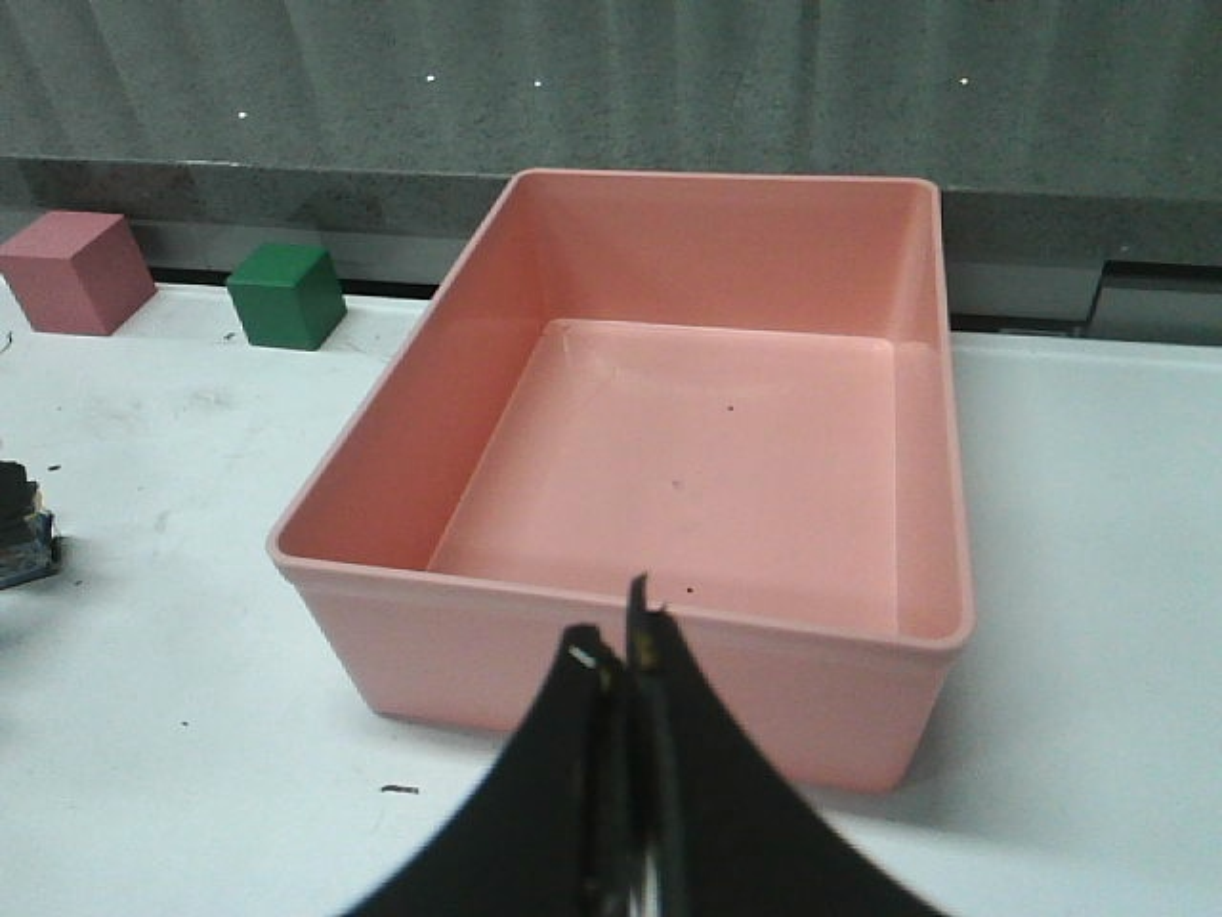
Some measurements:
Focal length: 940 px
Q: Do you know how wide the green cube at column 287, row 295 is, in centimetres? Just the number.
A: 6.8
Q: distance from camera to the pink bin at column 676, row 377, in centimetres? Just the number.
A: 56.0
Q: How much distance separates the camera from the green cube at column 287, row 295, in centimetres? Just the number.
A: 58.7
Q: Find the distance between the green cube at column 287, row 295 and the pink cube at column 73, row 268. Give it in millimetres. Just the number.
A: 147
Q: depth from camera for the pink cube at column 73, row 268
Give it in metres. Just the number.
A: 0.609
